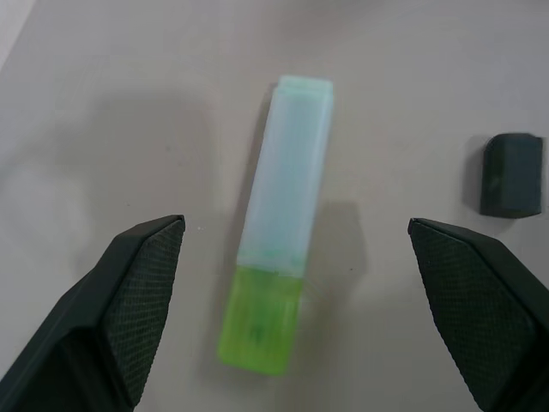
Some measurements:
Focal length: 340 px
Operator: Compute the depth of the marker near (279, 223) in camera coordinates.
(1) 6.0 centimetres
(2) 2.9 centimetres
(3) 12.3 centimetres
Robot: 3
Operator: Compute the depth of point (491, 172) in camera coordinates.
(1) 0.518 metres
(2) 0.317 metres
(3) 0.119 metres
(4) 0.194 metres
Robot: 3
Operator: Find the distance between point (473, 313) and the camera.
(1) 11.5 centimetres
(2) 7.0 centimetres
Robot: 2
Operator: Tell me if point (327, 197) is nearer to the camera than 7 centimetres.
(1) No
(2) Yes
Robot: 1
